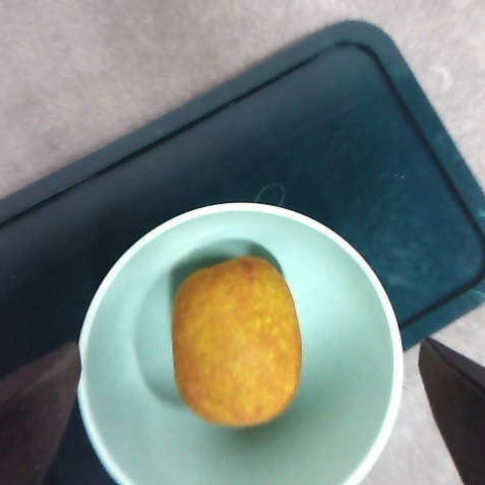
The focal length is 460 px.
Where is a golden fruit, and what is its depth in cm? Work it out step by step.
Location: (235, 338)
Edges: (230, 260), (243, 426)
Apparent size = √((243 − 230)² + (426 − 260)²) = 167 px
Real size ≈ 7.0 cm
Depth = focal length × real size / apparent size = 460 × 7.0 / 167 = 19.3 cm
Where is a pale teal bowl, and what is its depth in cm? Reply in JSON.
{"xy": [358, 332], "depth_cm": 19.5}
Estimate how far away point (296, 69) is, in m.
0.246
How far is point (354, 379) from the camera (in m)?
0.195
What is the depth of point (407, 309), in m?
0.237
